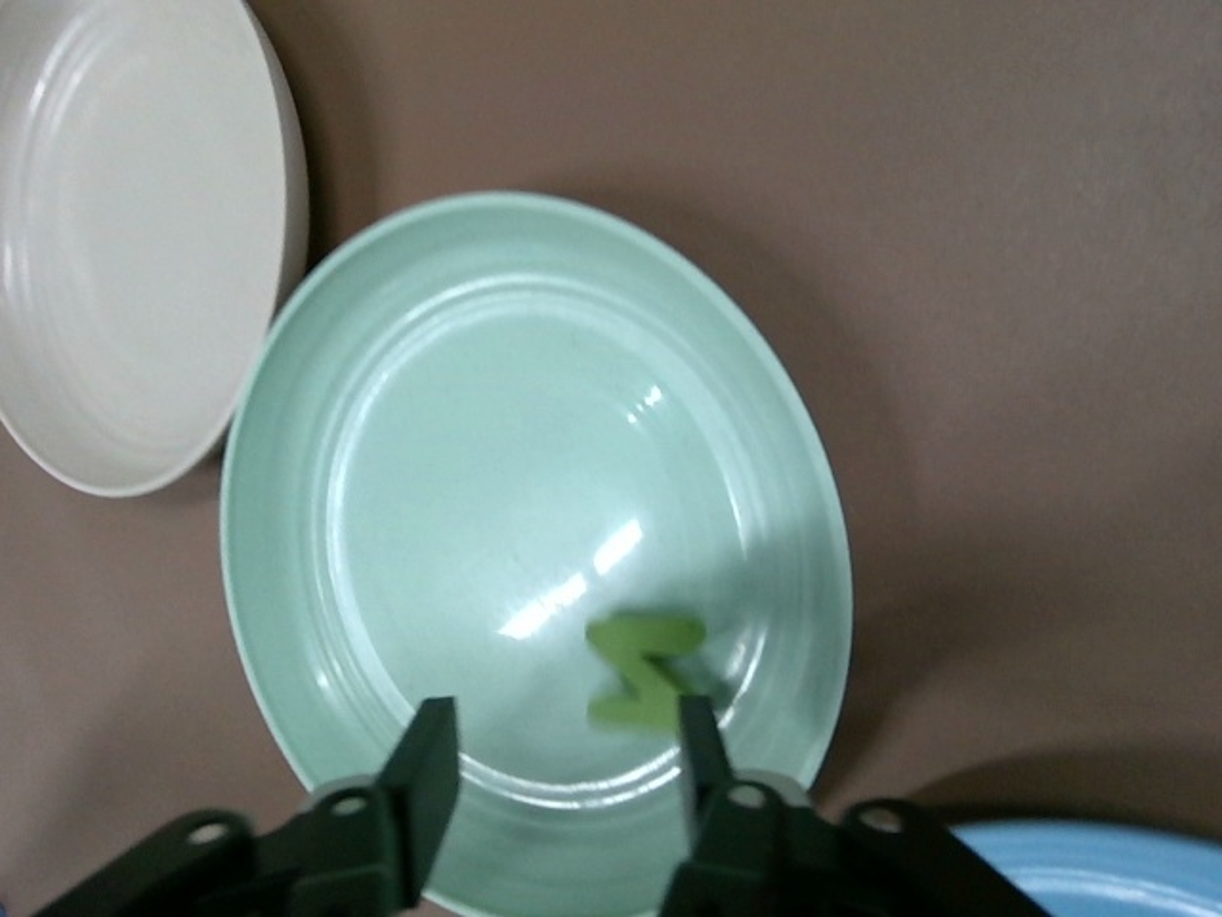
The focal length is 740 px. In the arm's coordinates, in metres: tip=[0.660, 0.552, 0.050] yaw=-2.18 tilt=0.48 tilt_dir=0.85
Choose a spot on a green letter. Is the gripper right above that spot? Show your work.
Green letter: pixel (646, 671)
Where the gripper would land: (637, 677)
Gap right in the image ≈ 0.002 m
Gap up in the image ≈ 0.002 m
Image right, in the arm's axes = (cos(yaw), sin(yaw)) = (cos(-2.18), sin(-2.18)) = (-0.572, -0.820)
Image up, in the arm's axes = (-sin(yaw), cos(yaw)) = (0.820, -0.572)
Move = gap right * image right + gap up * image up = 0.002 * (-0.572, -0.820) + 0.002 * (0.820, -0.572) = (0.000, -0.003) m
Target = tip + move = (0.660, 0.552) + (0.000, -0.003) = (0.660, 0.549) m
Distance to move = sqrt(0.000^2 + (-0.003)^2) = 0.003 m
Lined up (within 0.02 m)? 0.003 < 0.02, so yes
